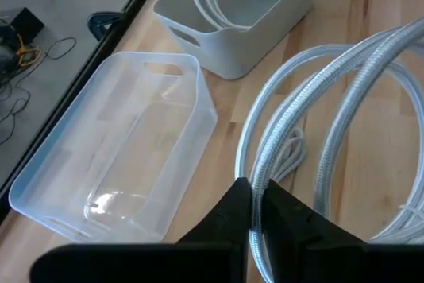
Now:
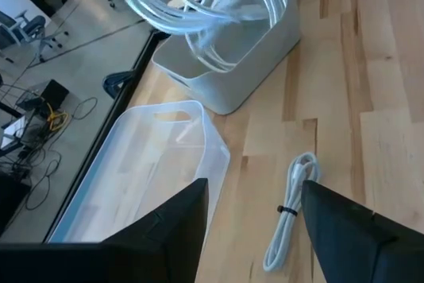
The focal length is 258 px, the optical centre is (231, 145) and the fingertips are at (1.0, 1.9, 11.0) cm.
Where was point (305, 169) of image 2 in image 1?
[291, 144]
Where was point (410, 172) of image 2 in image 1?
[388, 161]
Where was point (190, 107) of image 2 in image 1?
[183, 62]
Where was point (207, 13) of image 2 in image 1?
out of view
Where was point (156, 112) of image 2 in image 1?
[146, 61]
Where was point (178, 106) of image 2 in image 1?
[171, 58]
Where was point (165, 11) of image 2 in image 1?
out of view
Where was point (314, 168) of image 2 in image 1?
[299, 144]
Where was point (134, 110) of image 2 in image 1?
[122, 54]
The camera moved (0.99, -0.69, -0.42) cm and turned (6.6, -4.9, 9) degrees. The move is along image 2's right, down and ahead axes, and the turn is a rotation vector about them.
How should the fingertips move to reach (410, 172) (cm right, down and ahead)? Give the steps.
In image 1: (388, 161)
Lens distortion: small
Corrected for the turn = (388, 161) rotated by (-6.6, 4.9, -9) degrees = (425, 164)
Parallax in x = 425 - 410 = 15 px
Pixels from centre = 425 - 231 = 194 px
Depth = (focal length × move right - pixels from centre × move ahead) / parallax = (258 × 0.99 - 194 × (-0.42)) / 15 = (255.42 - (-81.48)) / 15 = 336.9 / 15 = 22.5 cm
Right of the camera ≈ 15.8 cm
Down from the camera ≈ 2.3 cm
From the fingertips = (right, down, depth) - fingertips = (15.8, 2.3, 22.5) - (1.0, 1.9, 11.0) = (14.8, 0.4, 11.5) cm
If I closed now, would that point be between the fingertips? no
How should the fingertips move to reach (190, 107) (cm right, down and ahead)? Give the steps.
In image 1: (183, 62)
Lens distortion: small
Corrected for the turn = (183, 62) rotated by (-6.6, 4.9, -9) degrees = (197, 101)
Parallax in x = 197 - 190 = 7 px, too small to triangulate
Depth by eye ≈ 28.8 cm
Right of the camera = (x - centre x) × depth / focal length = (190 - 231) × 28.8 / 258 = -4.6 cm
Down from the camera = (y - centre y) × depth / focal length = (107 - 145) × 28.8 / 258 = -4.2 cm
From the fingertips = (right, down, depth) - fingertips = (-4.6, -4.2, 28.8) - (1.0, 1.9, 11.0) = (-5.6, -6.1, 17.8) cm
If I closed now, would that point be between the fingertips? no
